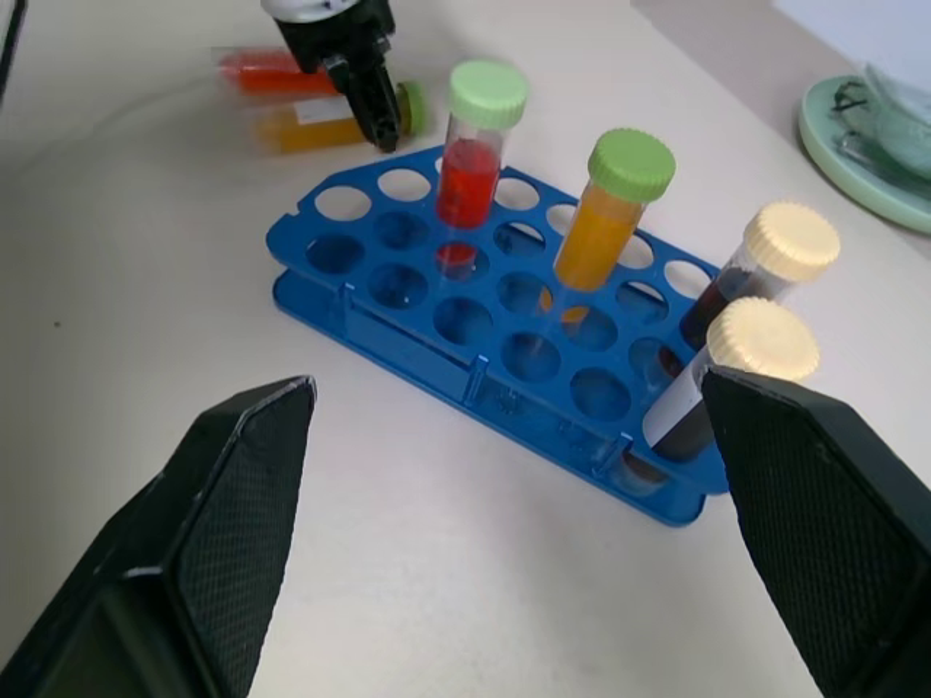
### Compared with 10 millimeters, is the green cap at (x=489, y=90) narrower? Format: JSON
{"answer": false}

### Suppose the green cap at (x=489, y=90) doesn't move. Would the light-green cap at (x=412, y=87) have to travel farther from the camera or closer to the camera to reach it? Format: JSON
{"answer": "closer"}

